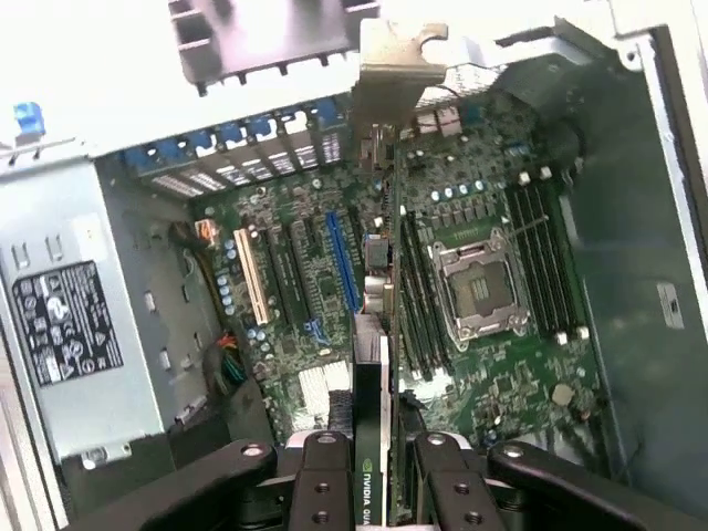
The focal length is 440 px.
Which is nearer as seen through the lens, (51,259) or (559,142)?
(51,259)

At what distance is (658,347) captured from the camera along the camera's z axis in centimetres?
31.1

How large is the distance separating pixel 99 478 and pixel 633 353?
0.388 meters

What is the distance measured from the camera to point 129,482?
0.251 metres

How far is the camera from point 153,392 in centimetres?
25.2

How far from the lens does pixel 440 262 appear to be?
39.6 cm

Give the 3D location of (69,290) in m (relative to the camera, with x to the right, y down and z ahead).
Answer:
(-0.163, 0.011, 0.248)

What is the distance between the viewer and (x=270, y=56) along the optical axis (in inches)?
16.09

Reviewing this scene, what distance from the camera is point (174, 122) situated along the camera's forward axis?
24.4cm

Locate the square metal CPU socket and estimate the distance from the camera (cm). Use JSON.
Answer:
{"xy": [480, 290], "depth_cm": 39.8}

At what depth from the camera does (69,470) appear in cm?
25.0

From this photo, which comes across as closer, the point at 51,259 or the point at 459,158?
the point at 51,259

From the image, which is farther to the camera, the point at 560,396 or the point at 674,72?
the point at 560,396

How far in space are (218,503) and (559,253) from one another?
1.261 ft

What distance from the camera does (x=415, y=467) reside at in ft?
0.342

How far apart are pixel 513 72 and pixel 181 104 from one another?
23.1 centimetres

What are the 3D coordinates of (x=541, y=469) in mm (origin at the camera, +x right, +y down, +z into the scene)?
(40, 42, 92)
